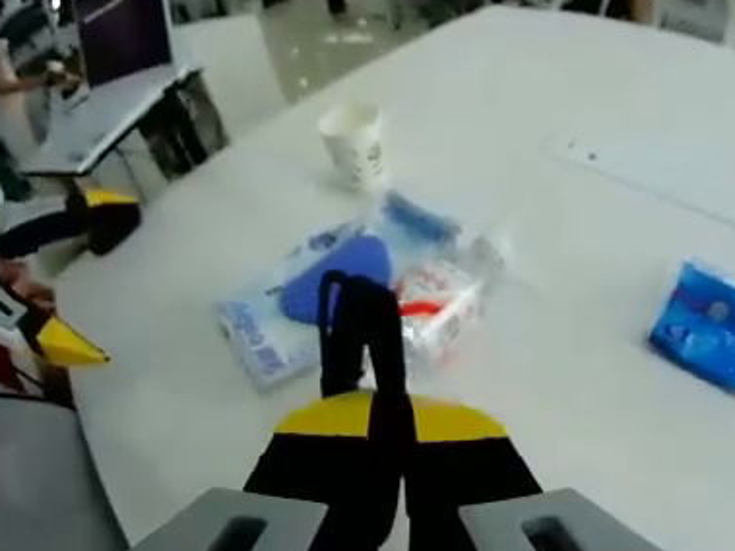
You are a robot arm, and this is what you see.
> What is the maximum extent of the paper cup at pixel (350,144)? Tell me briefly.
It's 4in long.
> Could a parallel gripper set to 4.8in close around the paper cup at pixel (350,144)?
yes
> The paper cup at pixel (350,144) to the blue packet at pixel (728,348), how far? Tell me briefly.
15in
